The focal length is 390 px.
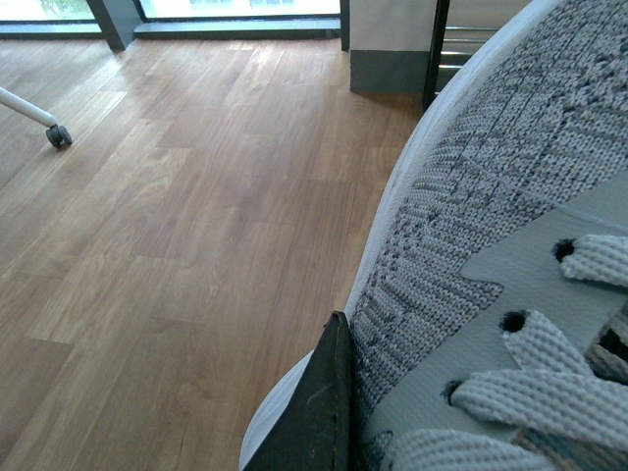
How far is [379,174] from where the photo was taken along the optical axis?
30.86 inches

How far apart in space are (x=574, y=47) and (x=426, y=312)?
6.5 cm

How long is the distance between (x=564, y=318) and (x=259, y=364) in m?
0.54

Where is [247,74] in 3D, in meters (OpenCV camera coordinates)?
(-0.186, -0.470, 1.098)

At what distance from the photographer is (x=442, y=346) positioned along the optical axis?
2.75 inches

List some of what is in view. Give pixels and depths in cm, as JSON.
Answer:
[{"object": "castor wheel", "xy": [58, 136], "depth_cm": 98.2}]

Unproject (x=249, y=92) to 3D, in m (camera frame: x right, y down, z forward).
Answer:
(-0.169, -0.392, 1.032)

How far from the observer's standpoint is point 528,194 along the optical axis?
71mm

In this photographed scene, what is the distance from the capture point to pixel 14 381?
0.59 m

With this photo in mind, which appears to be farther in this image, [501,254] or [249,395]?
[249,395]

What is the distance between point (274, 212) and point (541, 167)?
685 millimetres

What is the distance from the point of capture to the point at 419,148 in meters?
0.11

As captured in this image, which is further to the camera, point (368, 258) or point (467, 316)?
point (368, 258)

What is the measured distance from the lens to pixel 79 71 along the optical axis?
4.135ft

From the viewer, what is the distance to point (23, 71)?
1305mm

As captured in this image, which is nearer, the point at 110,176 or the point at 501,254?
the point at 501,254

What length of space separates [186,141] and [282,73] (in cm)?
34.3

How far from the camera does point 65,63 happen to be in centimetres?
131.1
